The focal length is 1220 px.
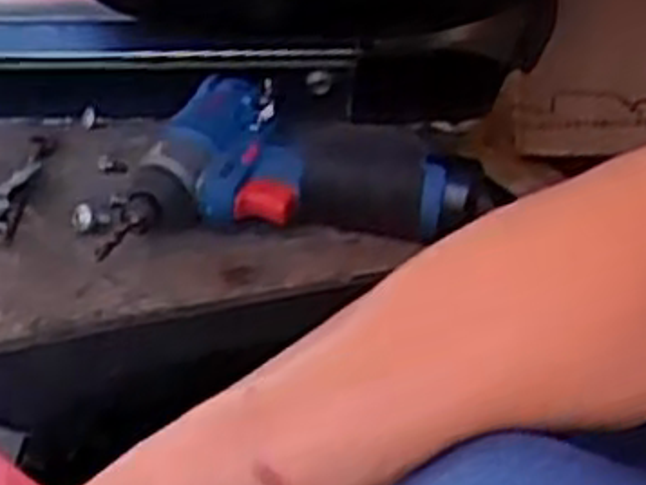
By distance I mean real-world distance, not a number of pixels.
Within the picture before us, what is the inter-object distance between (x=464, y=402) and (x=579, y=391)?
4.5cm

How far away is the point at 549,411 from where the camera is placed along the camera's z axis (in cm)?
45.4

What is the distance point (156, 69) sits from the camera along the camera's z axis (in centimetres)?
79.4

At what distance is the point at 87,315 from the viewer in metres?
0.613

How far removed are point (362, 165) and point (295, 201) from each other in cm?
4.8

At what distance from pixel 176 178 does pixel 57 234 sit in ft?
0.252

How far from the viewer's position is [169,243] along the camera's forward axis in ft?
2.174

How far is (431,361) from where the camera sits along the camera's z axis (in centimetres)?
44.3

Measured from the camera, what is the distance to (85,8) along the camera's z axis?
76.5 centimetres

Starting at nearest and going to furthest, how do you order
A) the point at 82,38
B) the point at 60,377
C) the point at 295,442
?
1. the point at 295,442
2. the point at 60,377
3. the point at 82,38

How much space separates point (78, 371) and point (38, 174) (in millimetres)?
153

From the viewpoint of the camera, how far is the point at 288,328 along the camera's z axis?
26.03 inches

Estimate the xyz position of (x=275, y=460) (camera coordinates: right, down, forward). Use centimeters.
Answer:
(-1.7, 7.6, 43.0)

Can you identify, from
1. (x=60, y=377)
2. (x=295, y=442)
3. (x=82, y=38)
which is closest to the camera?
(x=295, y=442)

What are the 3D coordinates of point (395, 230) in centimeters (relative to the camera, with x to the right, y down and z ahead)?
(4.0, -0.7, 68.3)

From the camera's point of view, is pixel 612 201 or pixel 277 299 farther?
pixel 277 299

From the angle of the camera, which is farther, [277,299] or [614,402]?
[277,299]

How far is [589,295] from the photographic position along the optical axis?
0.448m

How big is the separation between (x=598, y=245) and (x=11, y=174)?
0.395 metres

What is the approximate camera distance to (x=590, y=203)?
461 mm

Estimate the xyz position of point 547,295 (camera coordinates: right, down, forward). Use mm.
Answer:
(82, 19, 450)

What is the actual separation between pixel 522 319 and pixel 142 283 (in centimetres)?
25.1
